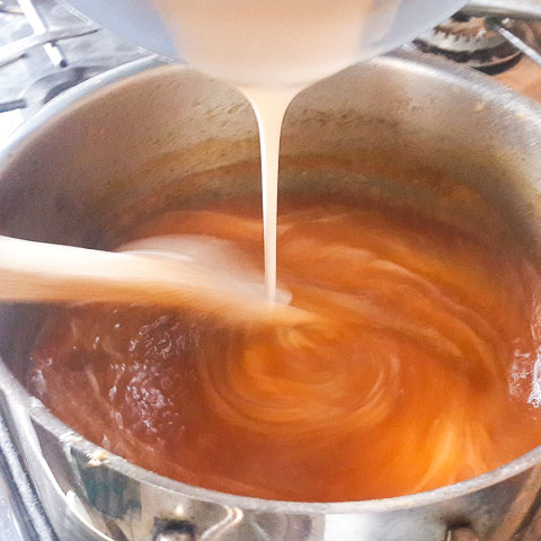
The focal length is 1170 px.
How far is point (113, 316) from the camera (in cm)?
64.1
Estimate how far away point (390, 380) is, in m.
0.62
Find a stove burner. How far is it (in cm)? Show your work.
Position in the image: (471, 43)
Edges: (417, 37), (520, 51)
Span in the image = √((520 − 417)² + (51 − 37)²) = 104 px
Actual span ≈ 6.5 cm
Distance = focal length × actual span ÷ span in the image = 1170 × 6.5 ÷ 104 = 73.1 cm
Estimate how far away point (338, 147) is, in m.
0.68
